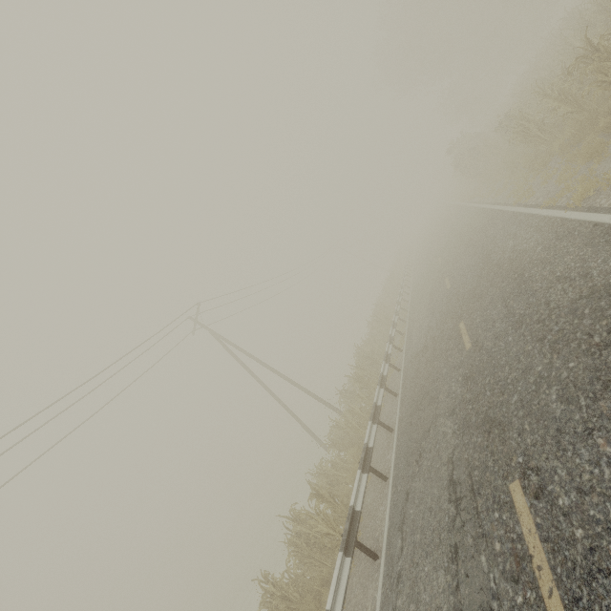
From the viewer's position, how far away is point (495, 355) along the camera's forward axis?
6285mm

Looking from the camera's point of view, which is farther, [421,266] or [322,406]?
[322,406]

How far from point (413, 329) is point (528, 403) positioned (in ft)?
34.6

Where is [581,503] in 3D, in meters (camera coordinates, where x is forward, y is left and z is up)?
(3.10, -2.81, -2.01)

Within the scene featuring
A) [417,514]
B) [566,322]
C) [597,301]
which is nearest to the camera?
[597,301]

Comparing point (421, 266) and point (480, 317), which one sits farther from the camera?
point (421, 266)

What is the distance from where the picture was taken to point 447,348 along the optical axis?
29.8ft

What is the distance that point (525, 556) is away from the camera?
10.9 feet

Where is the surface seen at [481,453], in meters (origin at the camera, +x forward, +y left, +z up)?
(4.96, -2.86, -2.41)

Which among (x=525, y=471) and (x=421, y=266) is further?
(x=421, y=266)

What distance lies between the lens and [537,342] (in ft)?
17.4

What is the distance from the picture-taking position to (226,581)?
33781 mm

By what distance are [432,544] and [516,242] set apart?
8185 millimetres

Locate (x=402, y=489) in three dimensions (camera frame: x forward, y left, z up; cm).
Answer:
(695, -220, -418)

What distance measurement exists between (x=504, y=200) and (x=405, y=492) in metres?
13.1

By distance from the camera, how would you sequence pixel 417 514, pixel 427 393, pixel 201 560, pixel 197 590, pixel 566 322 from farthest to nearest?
pixel 201 560
pixel 197 590
pixel 427 393
pixel 417 514
pixel 566 322

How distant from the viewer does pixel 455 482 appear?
5.18 metres
